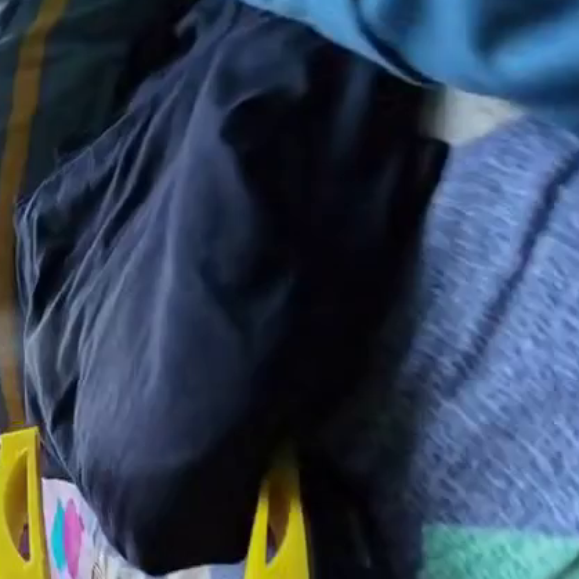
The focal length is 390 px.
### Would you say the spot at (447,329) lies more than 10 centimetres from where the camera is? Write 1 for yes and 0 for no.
0

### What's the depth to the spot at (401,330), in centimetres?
9.1 centimetres

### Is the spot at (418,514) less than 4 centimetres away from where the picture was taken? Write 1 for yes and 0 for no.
0

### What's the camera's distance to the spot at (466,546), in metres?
0.065 metres

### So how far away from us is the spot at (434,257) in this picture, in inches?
3.5 inches

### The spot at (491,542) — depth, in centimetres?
6.2 centimetres

